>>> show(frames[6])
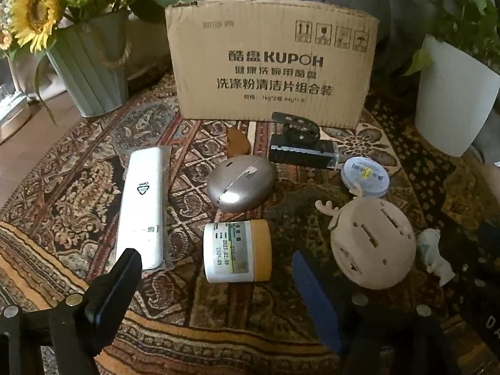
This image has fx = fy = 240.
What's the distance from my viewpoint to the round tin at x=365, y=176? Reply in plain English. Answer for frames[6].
Relative to the camera, the round tin at x=365, y=176 sits at a depth of 7.6 inches.
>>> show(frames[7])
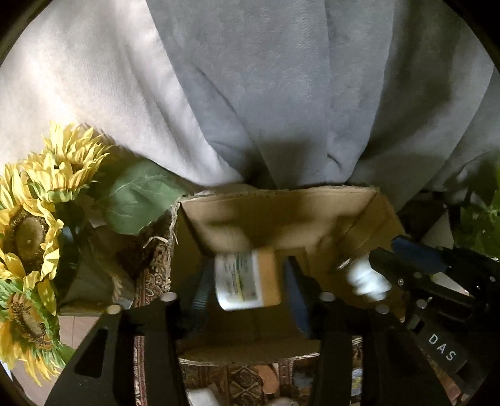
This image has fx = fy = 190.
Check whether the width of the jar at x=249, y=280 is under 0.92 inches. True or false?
False
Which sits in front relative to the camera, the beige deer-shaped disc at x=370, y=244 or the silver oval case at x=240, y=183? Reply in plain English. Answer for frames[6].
Between the beige deer-shaped disc at x=370, y=244 and the silver oval case at x=240, y=183, the one that comes first in depth is the beige deer-shaped disc.
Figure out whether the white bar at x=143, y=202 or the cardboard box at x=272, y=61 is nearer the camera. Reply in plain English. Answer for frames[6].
In the depth comparison of the cardboard box at x=272, y=61 and the white bar at x=143, y=202, the closer one is the white bar.
